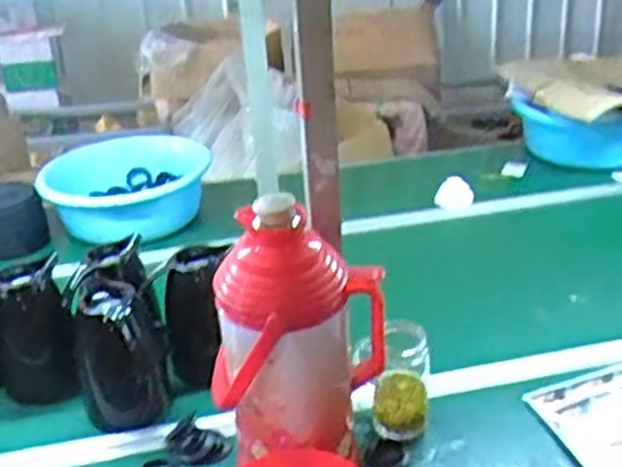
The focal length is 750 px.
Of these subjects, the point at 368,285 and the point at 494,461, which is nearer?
the point at 368,285

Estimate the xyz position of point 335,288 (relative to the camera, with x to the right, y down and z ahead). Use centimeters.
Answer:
(2.9, 6.5, 89.3)

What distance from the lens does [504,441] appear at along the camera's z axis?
104.6 centimetres

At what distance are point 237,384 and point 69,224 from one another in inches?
36.79

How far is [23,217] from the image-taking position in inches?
64.78

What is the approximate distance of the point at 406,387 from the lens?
3.493ft

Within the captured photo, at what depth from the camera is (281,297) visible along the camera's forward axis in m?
0.824

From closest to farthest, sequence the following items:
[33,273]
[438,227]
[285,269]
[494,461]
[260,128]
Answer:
[285,269]
[494,461]
[33,273]
[260,128]
[438,227]

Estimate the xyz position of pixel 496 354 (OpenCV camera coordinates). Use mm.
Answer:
(558, 363, 2262)

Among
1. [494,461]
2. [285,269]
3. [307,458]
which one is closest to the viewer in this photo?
[285,269]

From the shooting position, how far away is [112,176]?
187.4cm

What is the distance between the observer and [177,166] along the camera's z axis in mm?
1905

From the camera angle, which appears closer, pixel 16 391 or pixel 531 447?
pixel 531 447

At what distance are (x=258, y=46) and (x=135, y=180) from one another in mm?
576

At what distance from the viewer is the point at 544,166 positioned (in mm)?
2051

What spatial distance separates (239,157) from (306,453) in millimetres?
1611

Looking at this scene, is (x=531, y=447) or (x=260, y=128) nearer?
(x=531, y=447)

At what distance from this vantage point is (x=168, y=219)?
5.547 feet

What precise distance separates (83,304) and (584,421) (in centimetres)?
74.0

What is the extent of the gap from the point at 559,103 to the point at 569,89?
5.7cm

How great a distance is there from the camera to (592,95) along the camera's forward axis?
1948mm

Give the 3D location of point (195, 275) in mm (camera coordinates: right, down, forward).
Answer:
(-175, 63, 1140)

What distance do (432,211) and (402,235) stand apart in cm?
12.7
